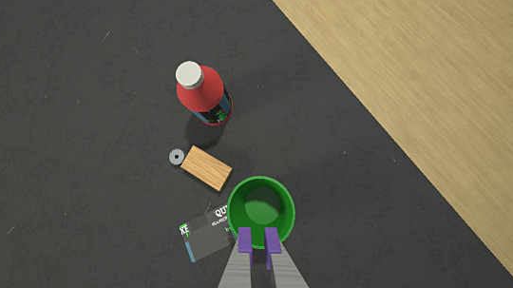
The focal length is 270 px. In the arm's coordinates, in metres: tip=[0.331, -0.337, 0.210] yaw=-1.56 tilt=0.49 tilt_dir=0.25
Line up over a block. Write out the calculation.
Block: pixel (207, 168)
Spot straight below the gripper: (267, 197)
Error right in the picture ≈ -0.090 m
Error up in the picture ≈ 0.040 m
Picture right, in the arm's axes = (cos(yaw), sin(yaw)) = (cos(-1.56), sin(-1.56)) = (0.011, -1.000)
Picture up, in the arm's axes = (-sin(yaw), cos(yaw)) = (1.000, 0.011)
Move = error right × picture right + error up × picture up = -0.090 × (0.011, -1.000) + 0.040 × (1.000, 0.011) = (0.039, 0.090) m
Goal = tip + move = (0.331, -0.337) + (0.039, 0.090) = (0.370, -0.247) m
Length of the move = √(0.039² + 0.090²) = 0.098 m
Lined up already (within 0.02 m)? 0.098 ≥ 0.02, so no
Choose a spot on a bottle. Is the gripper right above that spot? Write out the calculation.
Bottle: pixel (203, 93)
Spot straight below the gripper: (267, 197)
Error right in the picture ≈ -0.075 m
Error up in the picture ≈ 0.126 m
Picture right, in the arm's axes = (cos(yaw), sin(yaw)) = (cos(-1.56), sin(-1.56)) = (0.011, -1.000)
Picture up, in the arm's axes = (-sin(yaw), cos(yaw)) = (1.000, 0.011)
Move = error right × picture right + error up × picture up = -0.075 × (0.011, -1.000) + 0.126 × (1.000, 0.011) = (0.125, 0.076) m
Goal = tip + move = (0.331, -0.337) + (0.125, 0.076) = (0.456, -0.261) m
Length of the move = √(0.125² + 0.076²) = 0.146 m
Lined up (within 0.02 m)? 0.146 ≥ 0.02, so no
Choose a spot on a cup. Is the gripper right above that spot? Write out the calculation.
Cup: pixel (260, 208)
Spot straight below the gripper: (267, 197)
Error right in the picture ≈ -0.010 m
Error up in the picture ≈ -0.016 m
Picture right, in the arm's axes = (cos(yaw), sin(yaw)) = (cos(-1.56), sin(-1.56)) = (0.011, -1.000)
Picture up, in the arm's axes = (-sin(yaw), cos(yaw)) = (1.000, 0.011)
Move = error right × picture right + error up × picture up = -0.010 × (0.011, -1.000) + (-0.016) × (1.000, 0.011) = (-0.016, 0.010) m
Goal = tip + move = (0.331, -0.337) + (-0.016, 0.010) = (0.315, -0.327) m
Length of the move = √((-0.016)² + 0.010²) = 0.019 m
Lined up (within 0.02 m)? 0.019 < 0.02, so yes
